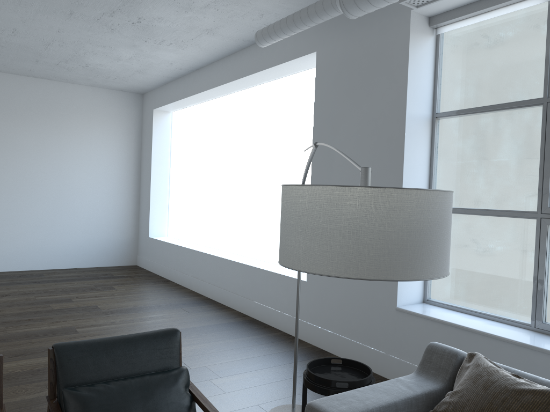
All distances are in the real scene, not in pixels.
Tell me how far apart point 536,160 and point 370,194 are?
52.8 feet

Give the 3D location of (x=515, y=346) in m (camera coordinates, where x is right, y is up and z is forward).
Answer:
(1.51, -0.88, 2.98)

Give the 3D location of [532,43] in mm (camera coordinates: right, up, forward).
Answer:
(8300, 5236, 15350)

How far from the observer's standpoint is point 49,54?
21.3 ft

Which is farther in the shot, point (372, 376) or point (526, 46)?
point (526, 46)

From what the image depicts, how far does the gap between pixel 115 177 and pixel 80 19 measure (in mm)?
4026

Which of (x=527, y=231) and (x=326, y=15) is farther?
(x=527, y=231)

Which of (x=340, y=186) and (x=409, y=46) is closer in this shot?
(x=340, y=186)

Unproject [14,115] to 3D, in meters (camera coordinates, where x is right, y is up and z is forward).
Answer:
(-4.25, 1.48, 7.78)

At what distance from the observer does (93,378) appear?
2.26m

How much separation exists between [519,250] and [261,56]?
1173 cm

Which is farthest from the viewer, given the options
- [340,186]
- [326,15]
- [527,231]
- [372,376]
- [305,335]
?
[527,231]

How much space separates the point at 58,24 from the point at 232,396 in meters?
4.40

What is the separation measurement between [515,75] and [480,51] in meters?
1.38

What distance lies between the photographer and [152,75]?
7.42 m

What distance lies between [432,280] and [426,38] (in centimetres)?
1122

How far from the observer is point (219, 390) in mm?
3471

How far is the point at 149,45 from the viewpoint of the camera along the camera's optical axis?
588cm

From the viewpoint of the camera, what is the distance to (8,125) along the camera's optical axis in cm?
774

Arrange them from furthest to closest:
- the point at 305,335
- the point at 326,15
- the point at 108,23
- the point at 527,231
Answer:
the point at 527,231, the point at 108,23, the point at 305,335, the point at 326,15

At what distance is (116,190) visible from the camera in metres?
8.75

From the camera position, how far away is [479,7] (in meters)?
3.49

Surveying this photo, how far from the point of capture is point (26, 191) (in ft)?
26.0
